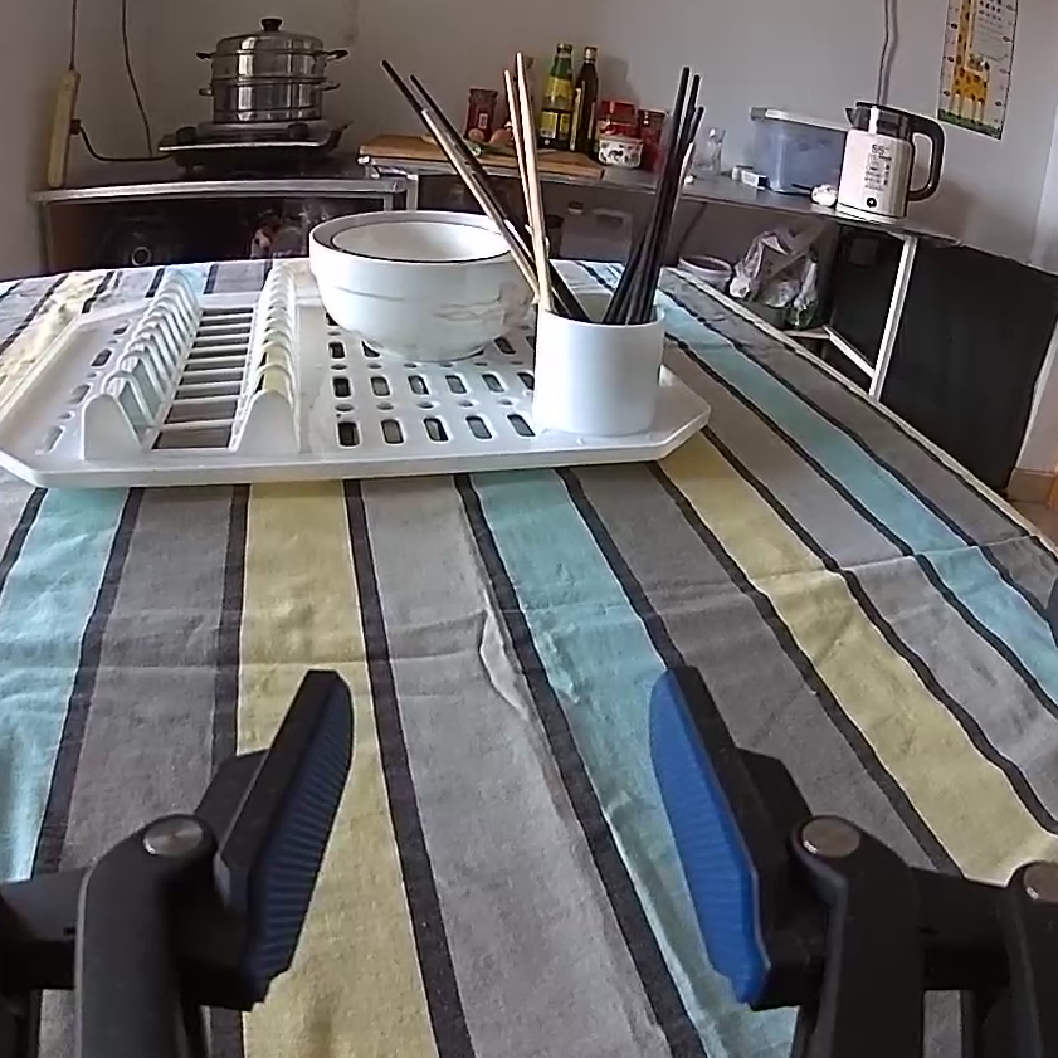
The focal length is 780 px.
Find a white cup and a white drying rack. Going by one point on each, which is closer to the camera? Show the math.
White cup: at (595, 375), depth ≈ 38.1 cm
White drying rack: at (183, 386), depth ≈ 42.6 cm
Compare the depths: 38.1 < 42.6
Closer: white cup
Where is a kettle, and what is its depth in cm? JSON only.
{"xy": [874, 188], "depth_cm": 130.0}
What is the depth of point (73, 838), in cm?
17.6
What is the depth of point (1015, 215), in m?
1.734
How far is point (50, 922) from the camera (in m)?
0.063
